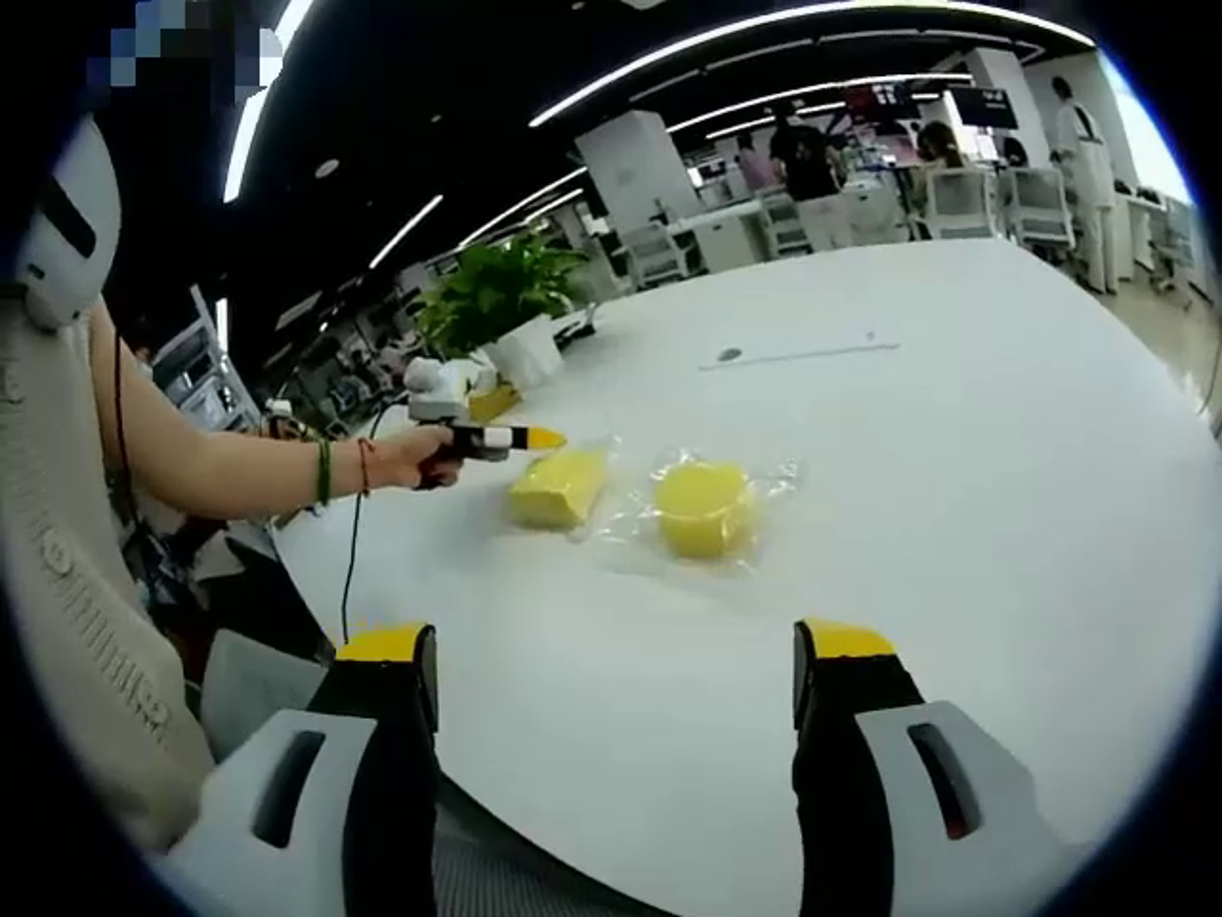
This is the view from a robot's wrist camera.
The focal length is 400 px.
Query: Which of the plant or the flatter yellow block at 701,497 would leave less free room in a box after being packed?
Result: The plant.
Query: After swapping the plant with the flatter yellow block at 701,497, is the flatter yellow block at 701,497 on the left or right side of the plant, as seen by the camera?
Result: Left.
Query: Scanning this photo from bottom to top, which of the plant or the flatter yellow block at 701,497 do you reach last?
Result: The plant.
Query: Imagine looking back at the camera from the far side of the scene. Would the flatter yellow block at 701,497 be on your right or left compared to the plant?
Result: Left.
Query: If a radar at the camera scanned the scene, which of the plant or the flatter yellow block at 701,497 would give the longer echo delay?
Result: The plant.
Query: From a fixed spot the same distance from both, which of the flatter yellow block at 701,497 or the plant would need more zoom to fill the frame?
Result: The flatter yellow block.
